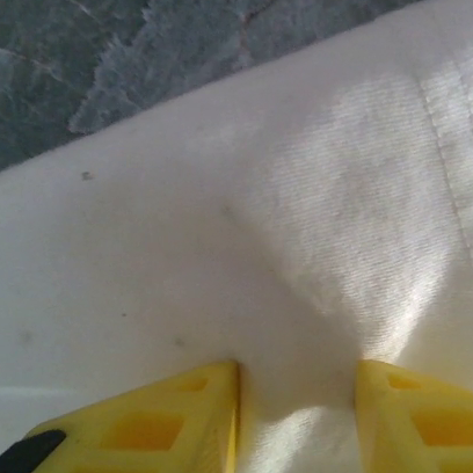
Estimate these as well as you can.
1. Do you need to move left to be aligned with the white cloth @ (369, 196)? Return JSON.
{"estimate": false}
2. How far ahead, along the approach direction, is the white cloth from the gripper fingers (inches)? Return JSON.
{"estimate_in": 0.3}
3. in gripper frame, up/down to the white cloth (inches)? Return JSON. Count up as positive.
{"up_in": 1.5}
